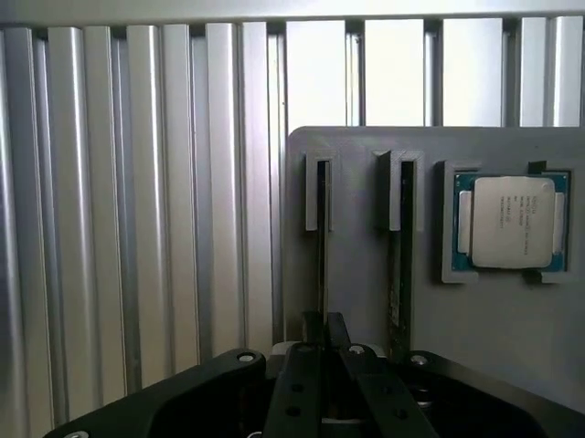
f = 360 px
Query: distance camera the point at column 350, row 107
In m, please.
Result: 0.183
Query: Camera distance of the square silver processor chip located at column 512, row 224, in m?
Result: 0.161
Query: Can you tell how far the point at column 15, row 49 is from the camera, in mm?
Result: 183
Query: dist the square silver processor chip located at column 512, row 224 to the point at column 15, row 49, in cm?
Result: 25.9
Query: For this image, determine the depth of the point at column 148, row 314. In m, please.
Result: 0.188
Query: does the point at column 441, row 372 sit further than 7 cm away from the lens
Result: yes
